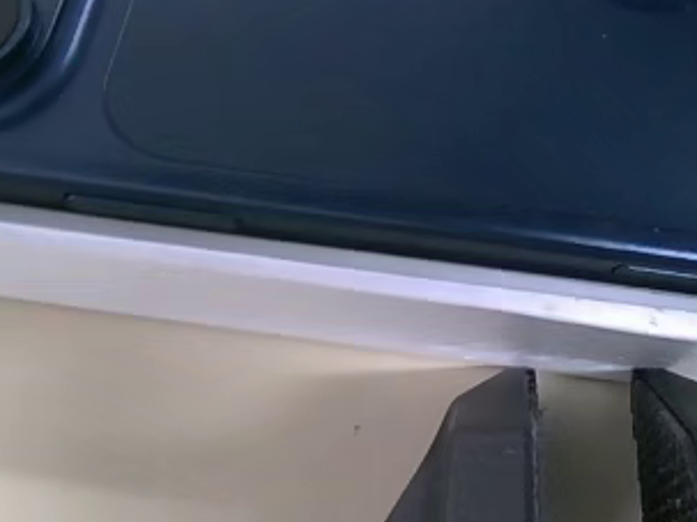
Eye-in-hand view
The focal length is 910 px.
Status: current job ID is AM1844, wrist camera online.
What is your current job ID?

It's AM1844.

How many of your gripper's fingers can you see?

I can see two gripper fingers.

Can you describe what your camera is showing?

I see a close-up of a glossy dark navy surface with a white edge below it, on a pale beige surface, with my dark gripper at the bottom.

Give me the depth of the white box at column 226, row 272. Answer in cm.

8.9 cm

